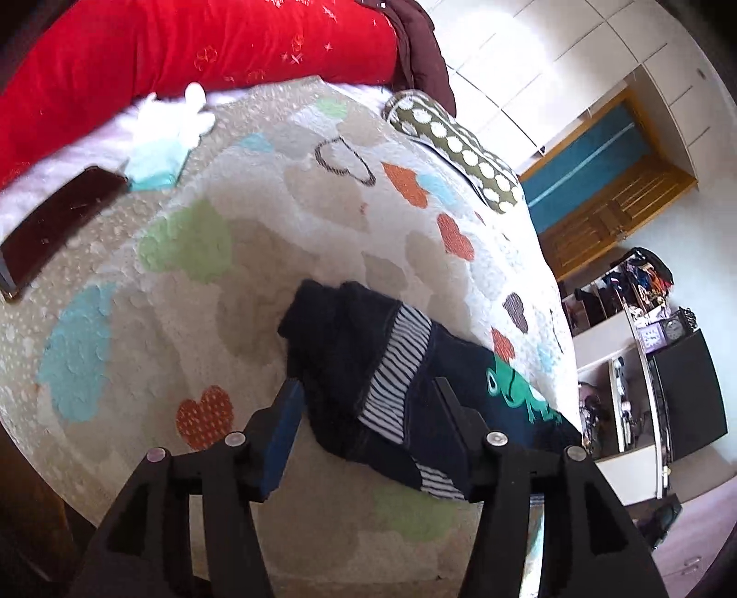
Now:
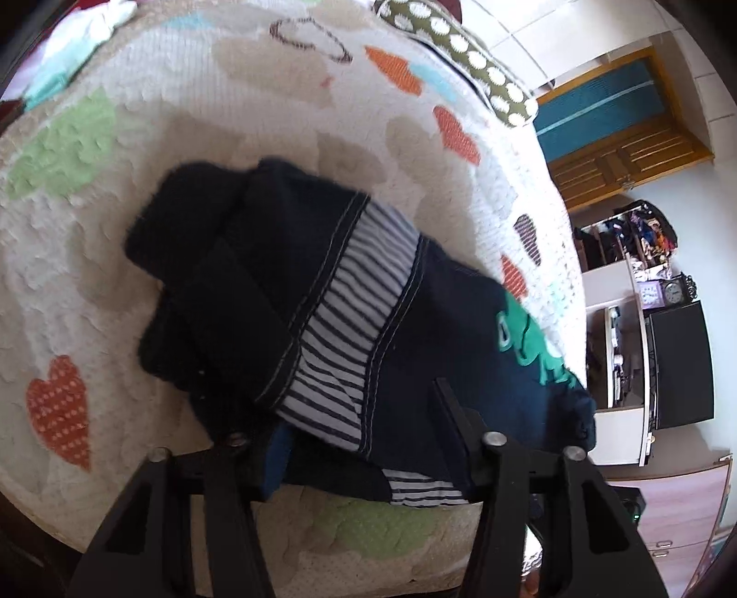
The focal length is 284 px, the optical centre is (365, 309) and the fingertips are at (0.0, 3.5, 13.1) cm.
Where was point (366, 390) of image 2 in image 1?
[404, 412]
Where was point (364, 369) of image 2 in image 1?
[402, 401]
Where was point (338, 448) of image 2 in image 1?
[391, 441]
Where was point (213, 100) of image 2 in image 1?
[294, 226]
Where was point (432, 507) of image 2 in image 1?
[449, 498]
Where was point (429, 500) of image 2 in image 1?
[446, 492]
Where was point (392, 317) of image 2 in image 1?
[417, 373]
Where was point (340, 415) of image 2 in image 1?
[391, 423]
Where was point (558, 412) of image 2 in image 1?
[547, 445]
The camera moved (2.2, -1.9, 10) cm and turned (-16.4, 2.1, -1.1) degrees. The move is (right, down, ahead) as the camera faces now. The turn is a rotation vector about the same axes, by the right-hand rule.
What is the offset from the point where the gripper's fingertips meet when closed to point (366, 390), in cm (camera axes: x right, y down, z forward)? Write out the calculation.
Same point in image 1: (404, 412)
Lens distortion: too large to triangulate
Depth by eye ≈ 12.5 cm
Right of the camera = (x - centre x) * depth / focal length = (366 - 365) * 12.5 / 284 = 0.0 cm
Down from the camera = (y - centre y) * depth / focal length = (390 - 309) * 12.5 / 284 = 3.6 cm
From the fingertips = (right, down, depth) - fingertips = (0.0, 3.6, 12.5) - (0.0, 3.5, 13.1) = (0.0, 0.1, -0.6) cm
Between the fingers? yes
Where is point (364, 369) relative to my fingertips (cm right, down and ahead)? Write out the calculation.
Same point in image 1: (402, 401)
Lens distortion: too large to triangulate
Depth by eye ≈ 12.7 cm
Right of the camera = (x - centre x) * depth / focal length = (364 - 365) * 12.7 / 284 = 0.0 cm
Down from the camera = (y - centre y) * depth / focal length = (369 - 309) * 12.7 / 284 = 2.7 cm
From the fingertips = (right, down, depth) - fingertips = (0.0, 2.7, 12.7) - (0.0, 3.5, 13.1) = (0.0, -0.8, -0.4) cm
Between the fingers? yes
